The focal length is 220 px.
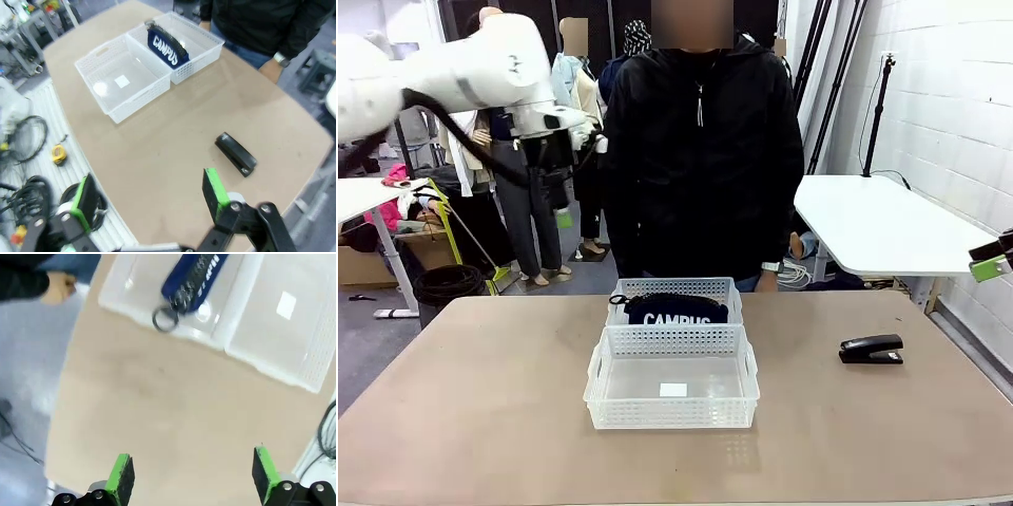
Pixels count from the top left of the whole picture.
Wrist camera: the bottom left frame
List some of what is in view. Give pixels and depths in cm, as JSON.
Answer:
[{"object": "pouch", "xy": [200, 267], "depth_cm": 29.3}]

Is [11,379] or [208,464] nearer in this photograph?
[208,464]

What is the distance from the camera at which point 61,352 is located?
4.250ft

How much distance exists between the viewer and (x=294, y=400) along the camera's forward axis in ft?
1.43

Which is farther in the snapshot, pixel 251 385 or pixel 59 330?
pixel 59 330

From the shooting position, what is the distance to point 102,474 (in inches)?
18.67

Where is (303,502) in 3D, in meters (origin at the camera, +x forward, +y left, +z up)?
(0.085, -0.068, -0.062)

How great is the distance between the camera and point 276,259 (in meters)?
0.37

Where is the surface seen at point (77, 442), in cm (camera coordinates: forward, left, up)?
(45.6, 20.2, -13.8)

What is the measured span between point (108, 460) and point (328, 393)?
1.776 ft

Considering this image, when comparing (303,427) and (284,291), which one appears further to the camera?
(303,427)

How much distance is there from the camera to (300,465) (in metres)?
0.64

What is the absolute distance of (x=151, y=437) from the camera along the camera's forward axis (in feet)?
1.48

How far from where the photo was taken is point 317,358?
37.5 centimetres

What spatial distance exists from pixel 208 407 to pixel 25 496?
2066mm

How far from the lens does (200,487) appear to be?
0.48 m

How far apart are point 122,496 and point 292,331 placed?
17.23 inches

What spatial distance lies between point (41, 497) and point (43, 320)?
147.9 cm
